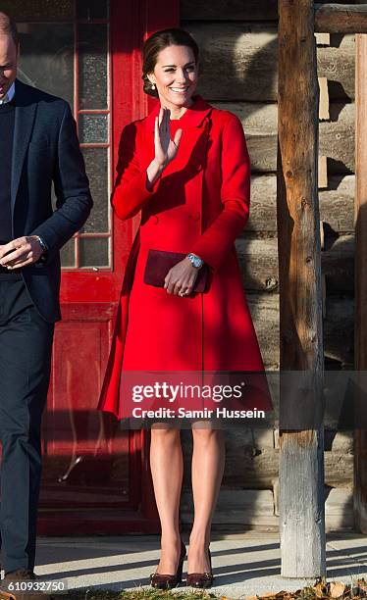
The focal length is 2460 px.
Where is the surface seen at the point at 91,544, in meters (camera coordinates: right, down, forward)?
(-0.44, 1.17, 11.74)

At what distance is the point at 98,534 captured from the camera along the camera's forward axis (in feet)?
39.4

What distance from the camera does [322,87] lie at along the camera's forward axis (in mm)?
12070

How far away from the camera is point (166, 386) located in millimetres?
9648

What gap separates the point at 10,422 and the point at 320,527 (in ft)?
4.93

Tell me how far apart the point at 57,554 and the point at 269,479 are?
1468 mm

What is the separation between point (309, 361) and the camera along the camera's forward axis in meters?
9.78

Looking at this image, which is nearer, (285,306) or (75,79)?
(285,306)

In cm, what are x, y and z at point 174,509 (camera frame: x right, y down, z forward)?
(-4, 83, 976)

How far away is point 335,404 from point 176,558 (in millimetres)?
2712

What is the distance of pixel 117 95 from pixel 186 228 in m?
2.53

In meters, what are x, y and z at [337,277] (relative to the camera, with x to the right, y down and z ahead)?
(0.77, -0.11, 12.23)

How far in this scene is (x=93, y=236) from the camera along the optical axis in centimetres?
1223

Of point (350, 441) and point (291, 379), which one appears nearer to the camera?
point (291, 379)

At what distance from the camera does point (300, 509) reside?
9797 millimetres

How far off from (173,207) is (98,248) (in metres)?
2.52

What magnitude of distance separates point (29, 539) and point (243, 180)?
1730mm

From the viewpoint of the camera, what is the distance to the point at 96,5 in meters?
12.1

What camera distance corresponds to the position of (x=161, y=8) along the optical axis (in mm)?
11852

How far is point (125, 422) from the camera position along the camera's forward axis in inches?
392

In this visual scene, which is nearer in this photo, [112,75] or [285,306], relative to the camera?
[285,306]
